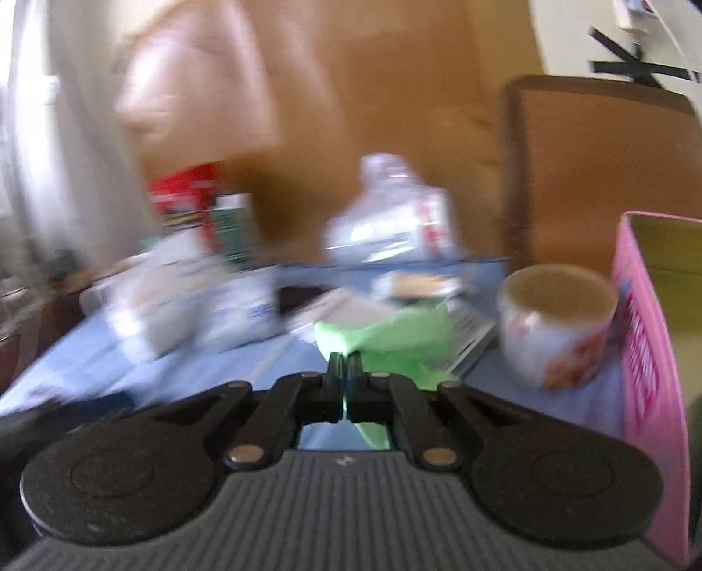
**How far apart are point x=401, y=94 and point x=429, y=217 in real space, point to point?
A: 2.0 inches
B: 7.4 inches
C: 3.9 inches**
B

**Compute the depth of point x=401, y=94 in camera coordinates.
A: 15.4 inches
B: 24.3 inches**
A

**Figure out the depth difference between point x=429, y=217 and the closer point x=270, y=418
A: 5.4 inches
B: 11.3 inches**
B

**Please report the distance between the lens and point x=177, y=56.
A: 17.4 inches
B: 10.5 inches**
A

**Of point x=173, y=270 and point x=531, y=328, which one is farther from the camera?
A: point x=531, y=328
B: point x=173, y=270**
B

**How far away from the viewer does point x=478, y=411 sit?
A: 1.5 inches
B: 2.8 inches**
B

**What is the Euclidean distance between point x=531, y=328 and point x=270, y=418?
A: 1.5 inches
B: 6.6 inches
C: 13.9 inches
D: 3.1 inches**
B

